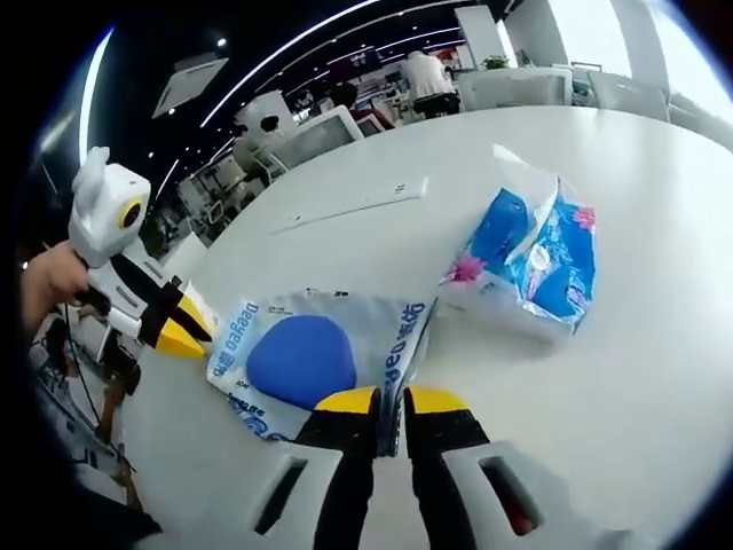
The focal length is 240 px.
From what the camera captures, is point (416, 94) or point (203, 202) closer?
point (416, 94)

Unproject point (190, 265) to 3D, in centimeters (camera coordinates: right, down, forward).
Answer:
(-174.4, -12.4, 164.2)

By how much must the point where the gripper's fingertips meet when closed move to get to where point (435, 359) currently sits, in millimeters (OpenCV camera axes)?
(22, -2, 26)

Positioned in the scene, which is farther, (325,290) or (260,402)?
(325,290)

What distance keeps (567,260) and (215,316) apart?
358 millimetres

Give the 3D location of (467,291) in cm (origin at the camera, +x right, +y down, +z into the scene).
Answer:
(5.1, 0.8, 14.6)

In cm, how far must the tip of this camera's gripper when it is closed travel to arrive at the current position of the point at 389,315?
6.1

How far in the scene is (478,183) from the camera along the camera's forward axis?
0.934 feet

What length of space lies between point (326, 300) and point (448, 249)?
0.396 ft

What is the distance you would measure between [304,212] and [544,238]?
1.395 feet

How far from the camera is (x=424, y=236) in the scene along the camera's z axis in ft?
0.815

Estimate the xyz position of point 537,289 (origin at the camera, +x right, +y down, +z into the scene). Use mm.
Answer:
(89, 6, 122)

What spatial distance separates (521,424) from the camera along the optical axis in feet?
0.335

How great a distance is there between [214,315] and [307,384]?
0.579 ft

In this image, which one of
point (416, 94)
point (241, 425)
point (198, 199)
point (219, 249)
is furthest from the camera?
point (198, 199)

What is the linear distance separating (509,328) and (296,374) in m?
0.161

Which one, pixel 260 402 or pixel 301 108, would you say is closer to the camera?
pixel 260 402

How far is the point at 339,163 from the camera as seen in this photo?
637 millimetres

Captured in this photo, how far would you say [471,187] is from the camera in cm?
28.6

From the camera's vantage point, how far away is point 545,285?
12.3 cm

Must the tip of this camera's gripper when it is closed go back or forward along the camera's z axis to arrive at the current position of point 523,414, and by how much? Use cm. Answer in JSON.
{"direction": "back", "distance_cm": 2.2}

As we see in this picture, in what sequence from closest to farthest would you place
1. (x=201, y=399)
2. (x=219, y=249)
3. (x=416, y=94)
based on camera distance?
(x=201, y=399) < (x=219, y=249) < (x=416, y=94)

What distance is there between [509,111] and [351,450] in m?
0.817

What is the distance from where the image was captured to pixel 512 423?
0.345ft

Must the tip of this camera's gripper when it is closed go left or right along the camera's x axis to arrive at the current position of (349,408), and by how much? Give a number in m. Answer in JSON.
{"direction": "left", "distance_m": 0.026}

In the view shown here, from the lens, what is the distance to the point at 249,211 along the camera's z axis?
0.730 m

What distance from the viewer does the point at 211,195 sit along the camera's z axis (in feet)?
12.541
